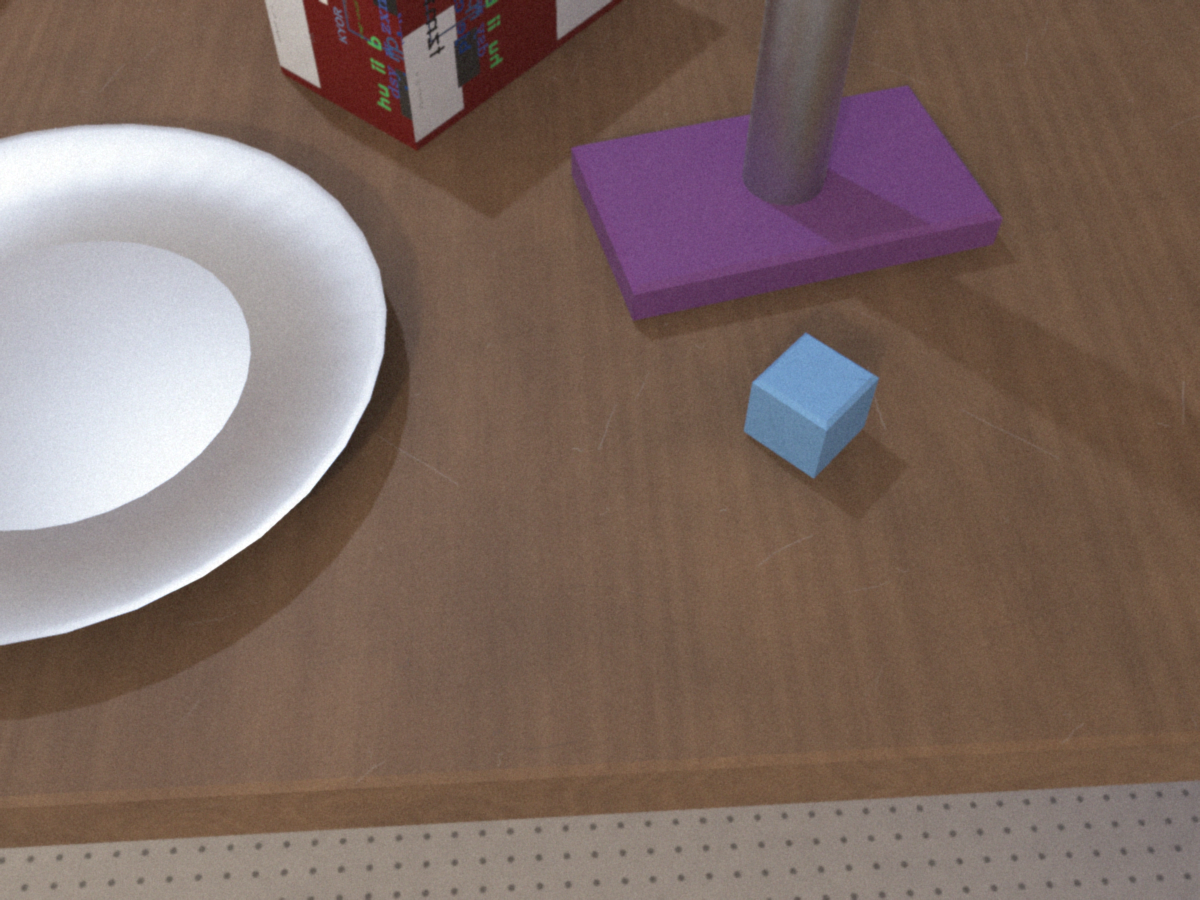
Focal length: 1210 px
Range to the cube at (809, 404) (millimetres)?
314
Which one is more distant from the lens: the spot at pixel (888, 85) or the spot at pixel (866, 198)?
spot at pixel (888, 85)
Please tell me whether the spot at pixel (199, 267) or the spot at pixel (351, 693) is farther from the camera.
spot at pixel (199, 267)
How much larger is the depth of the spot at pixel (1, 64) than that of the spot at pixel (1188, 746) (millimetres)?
144
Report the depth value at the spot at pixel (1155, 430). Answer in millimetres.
341
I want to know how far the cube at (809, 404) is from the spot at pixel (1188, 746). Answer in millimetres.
122
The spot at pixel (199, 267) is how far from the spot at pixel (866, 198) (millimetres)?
206
